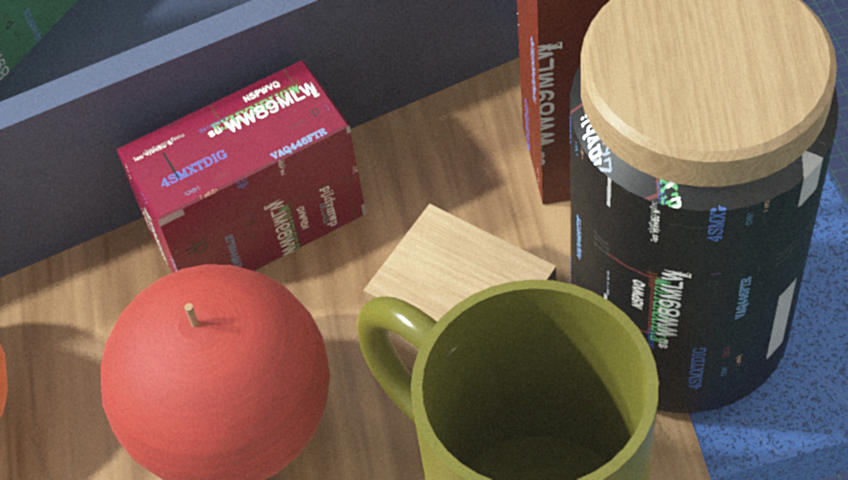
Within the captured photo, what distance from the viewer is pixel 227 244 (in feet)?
1.799

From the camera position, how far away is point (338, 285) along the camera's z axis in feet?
1.848

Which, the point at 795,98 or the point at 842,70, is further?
the point at 842,70

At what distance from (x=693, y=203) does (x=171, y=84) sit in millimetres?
203

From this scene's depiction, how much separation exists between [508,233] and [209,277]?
0.410ft

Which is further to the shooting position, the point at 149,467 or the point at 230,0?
the point at 230,0

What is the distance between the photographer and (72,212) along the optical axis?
22.32 inches

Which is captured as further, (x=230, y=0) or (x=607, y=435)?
(x=230, y=0)

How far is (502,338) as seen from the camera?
46.4 centimetres

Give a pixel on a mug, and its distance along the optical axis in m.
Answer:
[520, 383], 0.489 m

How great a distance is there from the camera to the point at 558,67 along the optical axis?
51.2 centimetres

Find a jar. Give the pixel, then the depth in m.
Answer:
[701,181], 0.415 m

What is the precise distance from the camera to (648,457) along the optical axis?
0.434 meters

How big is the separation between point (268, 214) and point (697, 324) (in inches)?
6.31

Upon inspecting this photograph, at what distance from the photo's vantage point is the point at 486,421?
0.501 m

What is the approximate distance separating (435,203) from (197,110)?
9.5cm

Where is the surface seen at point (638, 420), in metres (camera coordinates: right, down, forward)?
(0.062, 0.052, 0.456)

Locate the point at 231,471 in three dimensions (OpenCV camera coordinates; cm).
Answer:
(-5.9, 7.1, 48.4)

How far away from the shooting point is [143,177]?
52.9 cm
